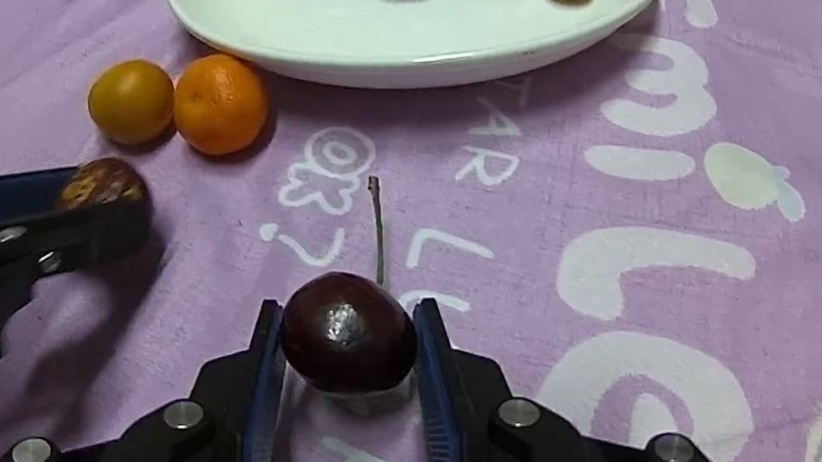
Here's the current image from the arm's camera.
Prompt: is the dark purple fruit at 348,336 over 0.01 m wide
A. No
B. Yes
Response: B. Yes

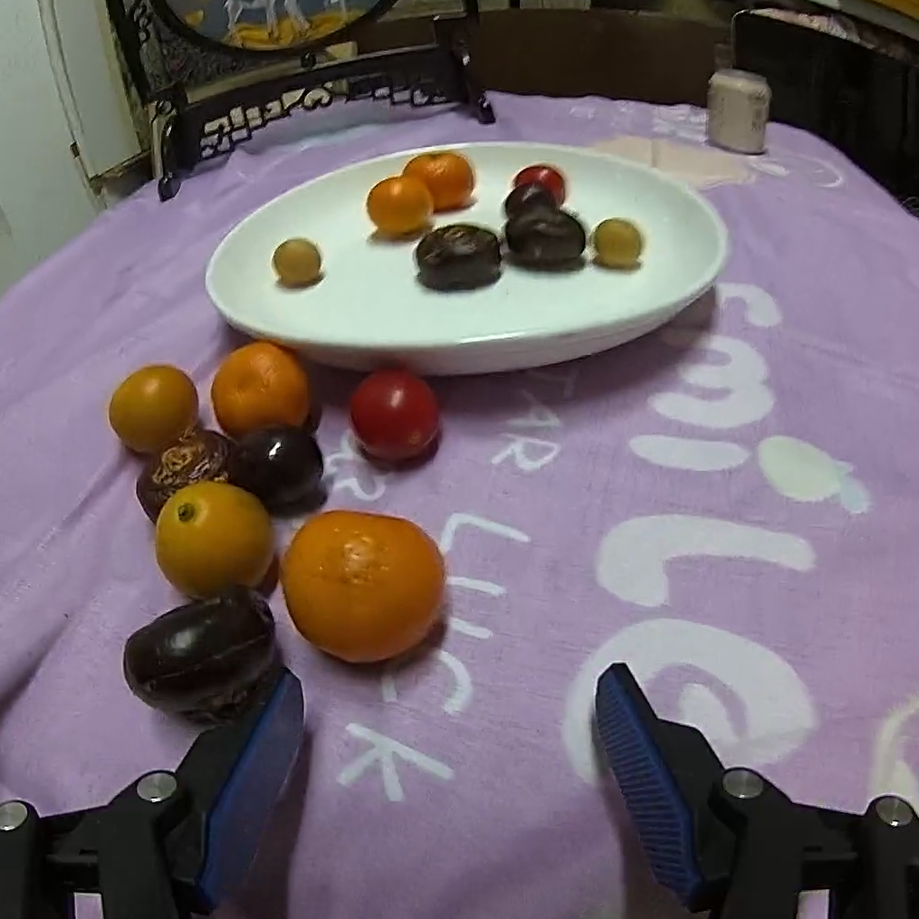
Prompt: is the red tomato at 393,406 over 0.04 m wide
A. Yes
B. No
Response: B. No

